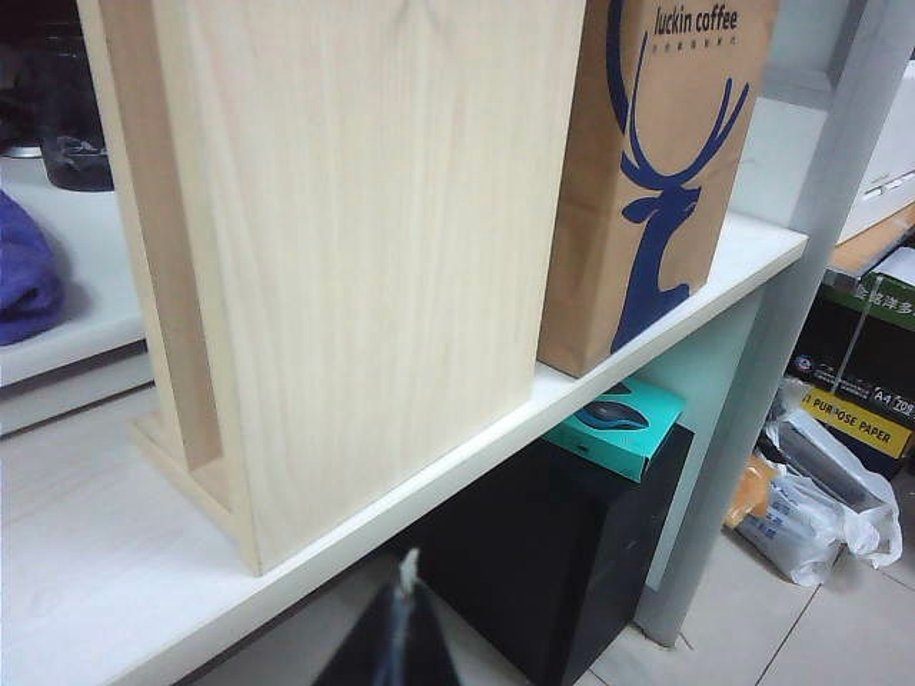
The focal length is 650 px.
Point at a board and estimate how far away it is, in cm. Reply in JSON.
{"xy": [358, 259], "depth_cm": 25.4}
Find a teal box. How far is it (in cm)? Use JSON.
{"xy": [622, 420], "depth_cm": 82.7}
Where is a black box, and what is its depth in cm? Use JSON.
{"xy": [559, 558], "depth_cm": 87.6}
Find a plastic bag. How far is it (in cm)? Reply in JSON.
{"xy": [822, 502], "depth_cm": 127.6}
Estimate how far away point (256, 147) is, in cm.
20.4
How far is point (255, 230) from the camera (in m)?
0.215
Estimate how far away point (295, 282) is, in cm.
23.5
